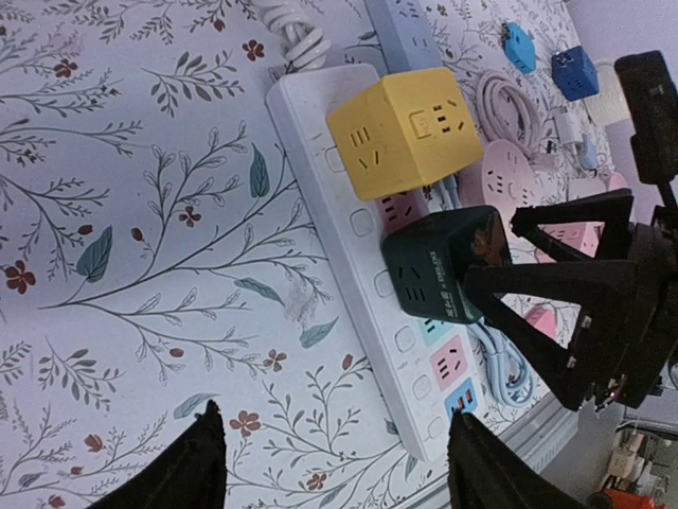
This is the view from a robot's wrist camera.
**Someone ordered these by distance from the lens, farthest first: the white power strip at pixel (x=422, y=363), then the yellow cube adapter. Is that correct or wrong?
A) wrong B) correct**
B)

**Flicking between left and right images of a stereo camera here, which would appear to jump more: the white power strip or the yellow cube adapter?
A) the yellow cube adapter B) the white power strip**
A)

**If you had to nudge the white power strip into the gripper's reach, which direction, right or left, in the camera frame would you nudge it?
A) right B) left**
B)

